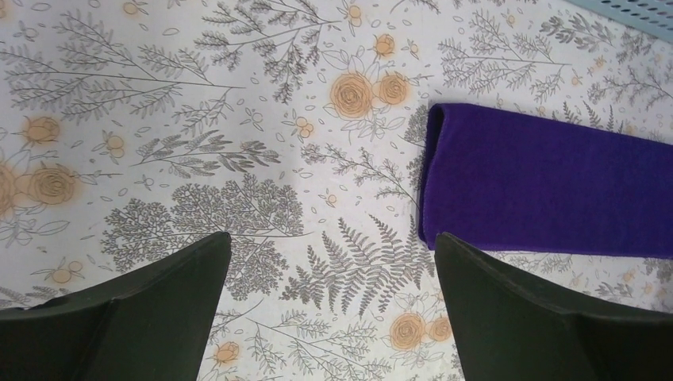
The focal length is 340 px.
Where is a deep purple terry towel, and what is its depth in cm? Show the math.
Position in the image: (540, 184)
Edges: (545, 251), (551, 120)
Apparent size = √((551 - 545)² + (251 - 120)²) = 131 px
Real size ≈ 14.5 cm
Depth = focal length · real size / apparent size = 340 · 14.5 / 131 = 37.6 cm
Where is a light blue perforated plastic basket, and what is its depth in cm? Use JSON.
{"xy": [648, 16], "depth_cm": 36.8}
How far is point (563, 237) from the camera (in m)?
0.389
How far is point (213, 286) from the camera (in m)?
0.129
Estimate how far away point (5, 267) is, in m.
0.240
